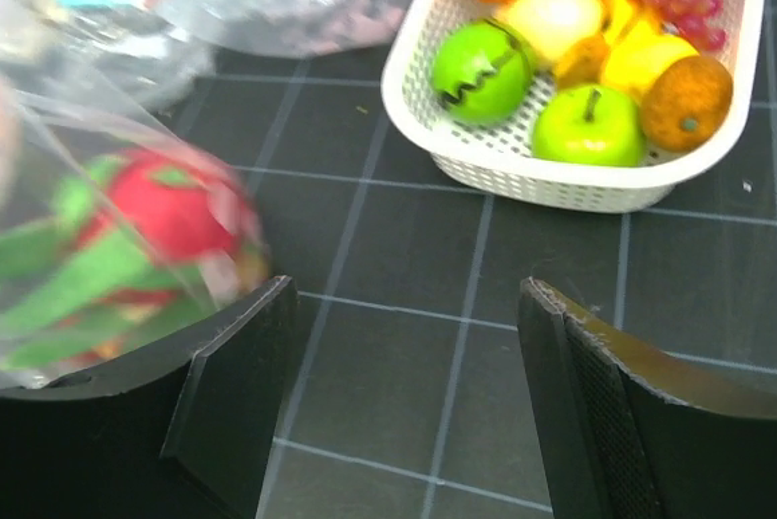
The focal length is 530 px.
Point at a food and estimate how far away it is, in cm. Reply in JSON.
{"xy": [687, 102], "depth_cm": 30.4}
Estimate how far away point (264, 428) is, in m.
0.119
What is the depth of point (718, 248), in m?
0.370
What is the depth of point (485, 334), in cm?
37.2
